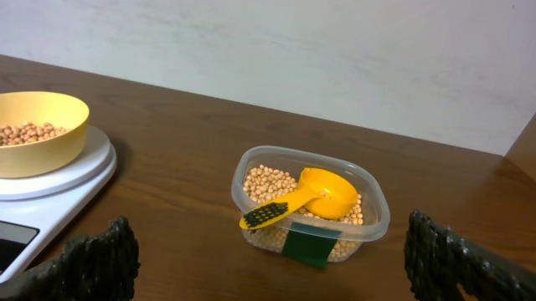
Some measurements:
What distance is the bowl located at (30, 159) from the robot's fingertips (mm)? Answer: 264 mm
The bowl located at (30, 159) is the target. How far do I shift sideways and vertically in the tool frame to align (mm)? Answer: 216 mm to the left and 40 mm down
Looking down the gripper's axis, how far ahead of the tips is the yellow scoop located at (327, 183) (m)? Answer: 0.194 m
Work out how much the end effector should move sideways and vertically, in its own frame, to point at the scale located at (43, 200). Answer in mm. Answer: 218 mm to the left and 84 mm down
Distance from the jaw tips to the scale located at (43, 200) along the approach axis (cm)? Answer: 14.6 cm
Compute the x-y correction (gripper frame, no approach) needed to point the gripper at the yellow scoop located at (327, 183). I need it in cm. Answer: 6.9 cm to the right and 9.3 cm down
